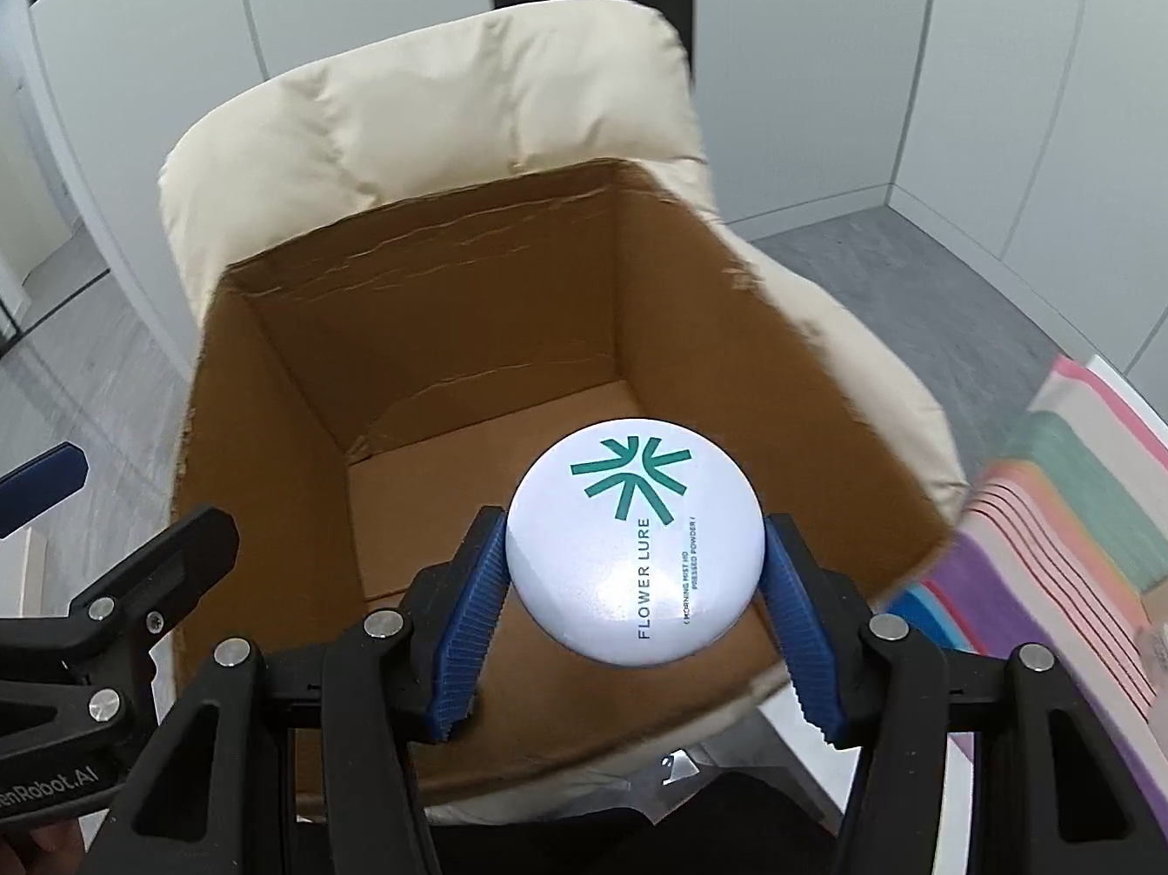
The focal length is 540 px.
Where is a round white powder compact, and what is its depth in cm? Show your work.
Pixel: (634, 538)
Opposite edges: (505, 543), (765, 543)
Span in the image = 765 - 505 = 260 px
True span ≈ 5.5 cm
Distance from the camera = focal length × true span / span in the image = 540 × 5.5 / 260 = 11.4 cm
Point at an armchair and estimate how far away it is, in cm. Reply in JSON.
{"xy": [419, 105], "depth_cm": 40.3}
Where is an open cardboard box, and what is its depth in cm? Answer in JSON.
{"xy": [471, 321], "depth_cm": 38.3}
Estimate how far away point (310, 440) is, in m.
0.343
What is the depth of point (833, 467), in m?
0.216
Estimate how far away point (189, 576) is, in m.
0.086
